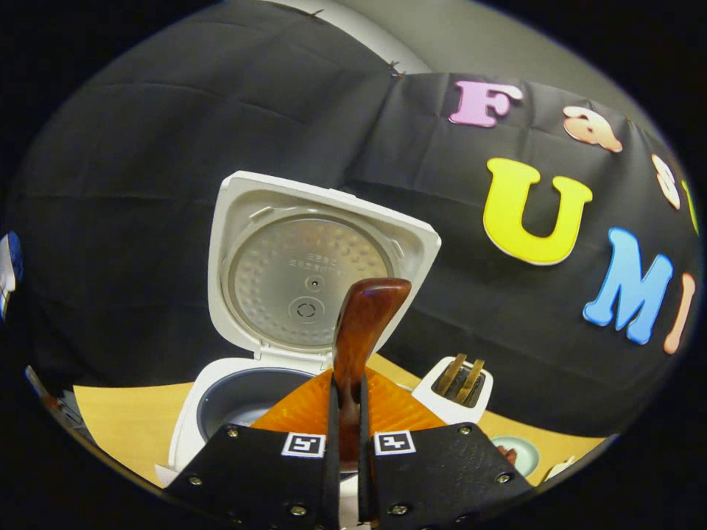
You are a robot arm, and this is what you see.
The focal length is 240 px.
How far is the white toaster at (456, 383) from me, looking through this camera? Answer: From the viewpoint of this photo, the white toaster at (456, 383) is 12 inches away.
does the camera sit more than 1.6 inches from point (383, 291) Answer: yes
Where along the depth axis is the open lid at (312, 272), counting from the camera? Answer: Measured from the camera, the open lid at (312, 272) is 10 inches away.
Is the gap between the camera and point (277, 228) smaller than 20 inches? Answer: yes
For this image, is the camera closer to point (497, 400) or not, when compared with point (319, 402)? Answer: no
